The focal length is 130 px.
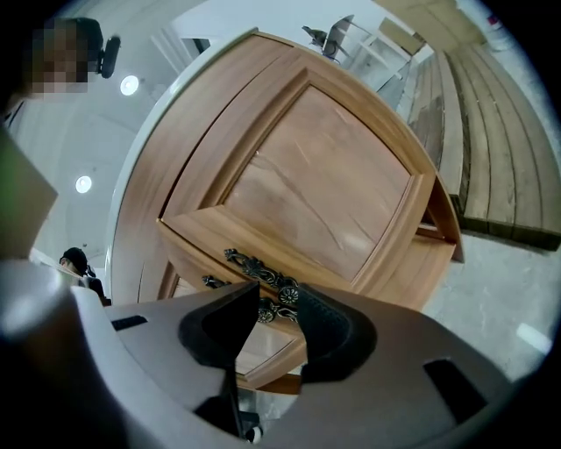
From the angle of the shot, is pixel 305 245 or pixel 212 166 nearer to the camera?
pixel 212 166

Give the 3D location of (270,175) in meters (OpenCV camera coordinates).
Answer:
(-0.008, -0.044, 0.129)

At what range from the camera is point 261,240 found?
13.2 centimetres

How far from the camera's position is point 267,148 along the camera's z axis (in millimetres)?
125

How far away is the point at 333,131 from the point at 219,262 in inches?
7.47

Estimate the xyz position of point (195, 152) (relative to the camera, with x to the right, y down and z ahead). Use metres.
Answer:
(-0.083, -0.068, 0.113)

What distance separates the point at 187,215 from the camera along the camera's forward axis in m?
0.121

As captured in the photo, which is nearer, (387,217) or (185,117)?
(185,117)

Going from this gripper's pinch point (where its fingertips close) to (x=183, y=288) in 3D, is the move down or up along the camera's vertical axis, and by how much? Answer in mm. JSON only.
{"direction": "down", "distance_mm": 35}

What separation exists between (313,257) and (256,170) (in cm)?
11.1

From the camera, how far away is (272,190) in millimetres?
131

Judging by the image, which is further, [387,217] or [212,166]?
[387,217]

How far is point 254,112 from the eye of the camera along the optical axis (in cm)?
11.2

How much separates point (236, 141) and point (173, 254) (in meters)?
0.139

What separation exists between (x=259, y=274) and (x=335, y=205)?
10.9 centimetres

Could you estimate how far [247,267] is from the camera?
12.9 centimetres

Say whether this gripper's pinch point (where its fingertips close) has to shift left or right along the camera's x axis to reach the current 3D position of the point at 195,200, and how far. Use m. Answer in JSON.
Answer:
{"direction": "left", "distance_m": 0.076}

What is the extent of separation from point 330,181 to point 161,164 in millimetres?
188

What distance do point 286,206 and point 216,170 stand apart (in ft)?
0.254

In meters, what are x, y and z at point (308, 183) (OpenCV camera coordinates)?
(0.031, -0.037, 0.133)

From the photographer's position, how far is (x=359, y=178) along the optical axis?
0.136 metres

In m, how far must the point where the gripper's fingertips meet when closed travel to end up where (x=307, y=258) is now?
0.054

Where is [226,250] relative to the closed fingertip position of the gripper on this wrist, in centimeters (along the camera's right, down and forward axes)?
(-4.5, -2.2, 2.1)

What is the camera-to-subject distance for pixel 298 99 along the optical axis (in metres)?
0.117

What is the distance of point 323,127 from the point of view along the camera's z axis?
0.125 m
